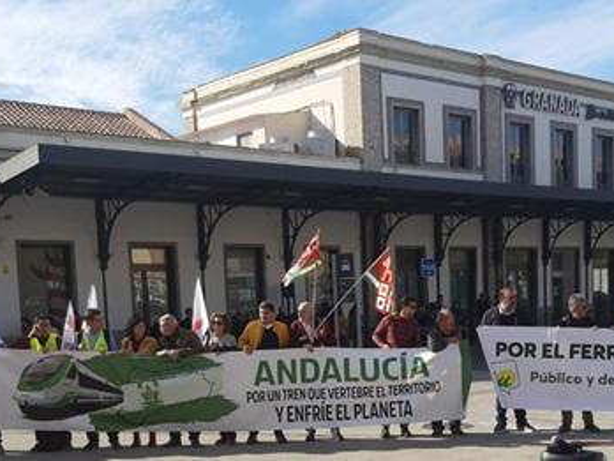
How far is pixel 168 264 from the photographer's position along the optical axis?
67.2 ft

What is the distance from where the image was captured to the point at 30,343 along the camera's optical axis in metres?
9.62

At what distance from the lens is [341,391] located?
30.2ft

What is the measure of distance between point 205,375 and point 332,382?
4.45 ft

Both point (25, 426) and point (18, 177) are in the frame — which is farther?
point (18, 177)

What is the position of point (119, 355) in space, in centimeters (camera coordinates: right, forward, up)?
(-196, 907, -131)

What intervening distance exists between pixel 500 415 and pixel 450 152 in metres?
18.7

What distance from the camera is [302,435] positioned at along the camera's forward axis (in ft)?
32.8

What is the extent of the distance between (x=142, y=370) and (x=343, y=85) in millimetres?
17704

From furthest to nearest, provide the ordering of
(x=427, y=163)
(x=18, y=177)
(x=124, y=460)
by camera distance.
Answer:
(x=427, y=163), (x=18, y=177), (x=124, y=460)

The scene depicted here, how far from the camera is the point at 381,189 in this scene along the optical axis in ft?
66.6

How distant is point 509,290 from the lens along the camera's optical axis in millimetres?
9594

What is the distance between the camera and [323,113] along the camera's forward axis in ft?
86.3

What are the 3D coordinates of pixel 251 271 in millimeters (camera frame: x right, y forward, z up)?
(-1420, 22088, -1042)

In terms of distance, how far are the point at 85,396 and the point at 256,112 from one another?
20961 mm

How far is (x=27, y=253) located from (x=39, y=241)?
15.4 inches

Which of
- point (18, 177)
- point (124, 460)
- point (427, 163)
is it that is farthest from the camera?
point (427, 163)

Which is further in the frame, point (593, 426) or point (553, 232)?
point (553, 232)

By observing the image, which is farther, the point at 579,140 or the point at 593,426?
the point at 579,140

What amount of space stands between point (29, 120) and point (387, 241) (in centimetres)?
1062

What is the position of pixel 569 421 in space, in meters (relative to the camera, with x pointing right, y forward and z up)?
(2.91, 9.35, -2.12)

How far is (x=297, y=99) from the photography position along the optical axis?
90.4ft

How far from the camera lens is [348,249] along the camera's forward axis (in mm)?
23598
